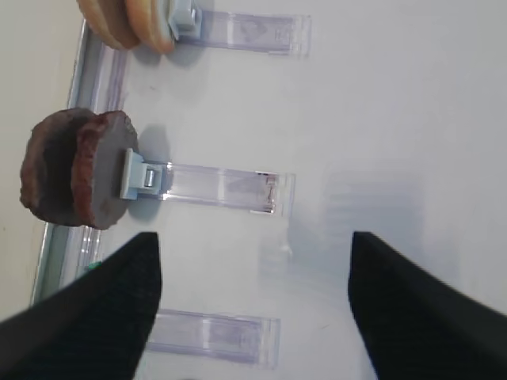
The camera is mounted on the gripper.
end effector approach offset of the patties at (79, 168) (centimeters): 13
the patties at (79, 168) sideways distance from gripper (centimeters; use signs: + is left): 11
